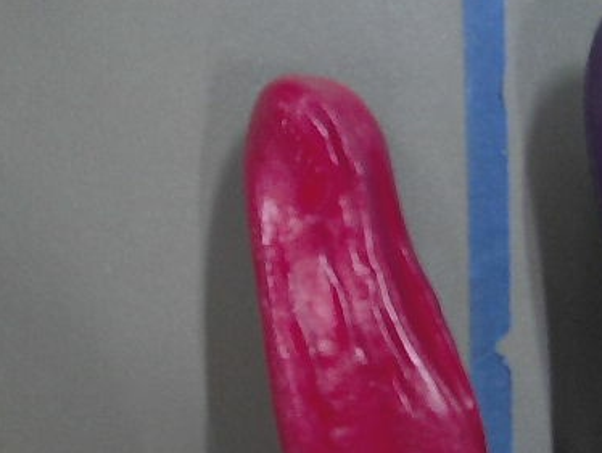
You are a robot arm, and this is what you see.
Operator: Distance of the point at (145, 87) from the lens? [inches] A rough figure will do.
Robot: about 6 in
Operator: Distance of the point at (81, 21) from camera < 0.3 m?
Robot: yes
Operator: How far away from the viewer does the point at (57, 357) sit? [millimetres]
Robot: about 150 mm
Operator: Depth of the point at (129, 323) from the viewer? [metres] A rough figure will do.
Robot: about 0.15 m
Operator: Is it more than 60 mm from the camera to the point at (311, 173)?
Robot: yes
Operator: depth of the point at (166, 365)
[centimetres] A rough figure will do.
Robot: about 15 cm
